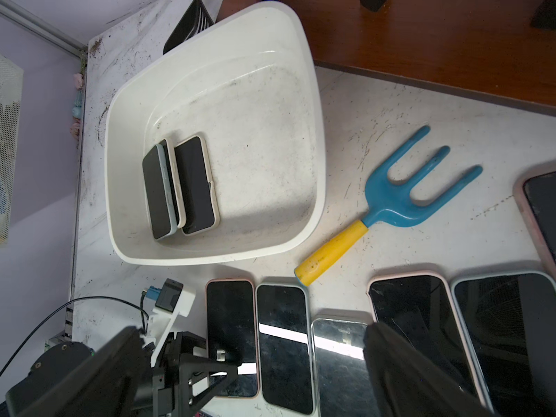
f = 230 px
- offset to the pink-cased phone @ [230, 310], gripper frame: Left by 0.034 m, down by 0.204 m and forward by 0.188 m.
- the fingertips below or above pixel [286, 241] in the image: Below.
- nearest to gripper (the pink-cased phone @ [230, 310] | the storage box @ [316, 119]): The storage box.
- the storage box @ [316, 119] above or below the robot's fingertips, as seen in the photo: Above.
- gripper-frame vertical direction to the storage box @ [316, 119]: Up.
